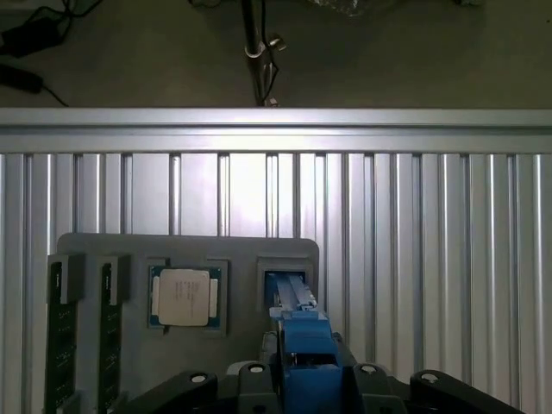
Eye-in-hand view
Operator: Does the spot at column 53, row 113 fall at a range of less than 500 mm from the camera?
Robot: Yep
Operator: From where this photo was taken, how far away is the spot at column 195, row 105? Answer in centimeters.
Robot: 113.6
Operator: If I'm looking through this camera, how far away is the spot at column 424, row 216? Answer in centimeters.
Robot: 28.2
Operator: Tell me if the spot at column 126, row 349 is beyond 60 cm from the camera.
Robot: Nope
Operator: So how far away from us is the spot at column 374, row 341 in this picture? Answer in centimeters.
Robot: 27.8
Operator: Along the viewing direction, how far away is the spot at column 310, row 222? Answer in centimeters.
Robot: 28.0
